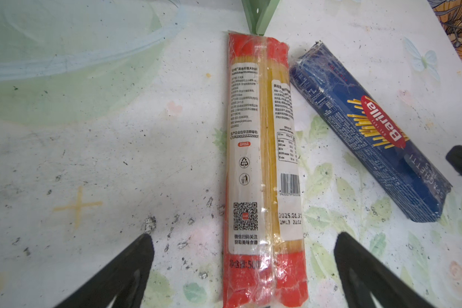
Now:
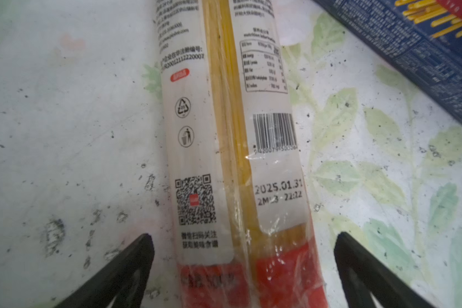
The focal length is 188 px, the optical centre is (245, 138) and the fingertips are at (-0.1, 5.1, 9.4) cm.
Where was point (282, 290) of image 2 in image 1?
[288, 275]
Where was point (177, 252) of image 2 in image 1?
[230, 246]
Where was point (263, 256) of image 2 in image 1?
[281, 253]
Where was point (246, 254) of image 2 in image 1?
[272, 250]
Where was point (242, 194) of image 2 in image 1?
[273, 216]
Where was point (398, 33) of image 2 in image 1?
[356, 139]
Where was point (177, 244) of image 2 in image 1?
[230, 241]
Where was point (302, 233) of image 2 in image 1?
[300, 245]
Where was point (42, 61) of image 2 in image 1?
[156, 115]
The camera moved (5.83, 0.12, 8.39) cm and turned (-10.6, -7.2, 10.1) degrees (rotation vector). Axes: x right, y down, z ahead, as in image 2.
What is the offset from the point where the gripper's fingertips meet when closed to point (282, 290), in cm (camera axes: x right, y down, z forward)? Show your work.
Same point in image 1: (288, 275)
Lens distortion: small
With the camera's turn undone = (288, 275) rotated by (10.6, 7.2, -10.1) degrees = (327, 222)
Shift in y = 222 - 290 = -68 px
Pixels from centre = 222 - 138 = 84 px
Depth = (focal length * move down - pixels from centre * move ahead) / shift = (188 * 0.12 - 84 * 8.39) / (-68) = (22.56 - 704.76) / (-68) = -682.2 / (-68) = 10.0 cm
Right of the camera ≈ 2.0 cm
Down from the camera ≈ 7.6 cm
Offset = (right, down, depth) - fingertips = (2.0, 7.6, 10.0) - (-0.1, 5.1, 9.4) = (2.1, 2.5, 0.6) cm
Between the fingers? no
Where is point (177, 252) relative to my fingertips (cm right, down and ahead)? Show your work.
Same point in image 1: (230, 246)
Lens distortion: small
With the camera's turn undone = (230, 246) rotated by (10.6, 7.2, -10.1) degrees = (269, 203)
Shift in x = 269 - 177 = 92 px
Pixels from centre = 269 - 245 = 24 px
Depth = (focal length * move right - pixels from centre * move ahead) / shift = (188 * 5.83 - 24 * 8.39) / 92 = (1096.04 - 201.36) / 92 = 894.68 / 92 = 9.7 cm
Right of the camera ≈ -3.5 cm
Down from the camera ≈ 5.5 cm
Offset = (right, down, depth) - fingertips = (-3.5, 5.5, 9.7) - (-0.1, 5.1, 9.4) = (-3.4, 0.4, 0.3) cm
Between the fingers? maybe
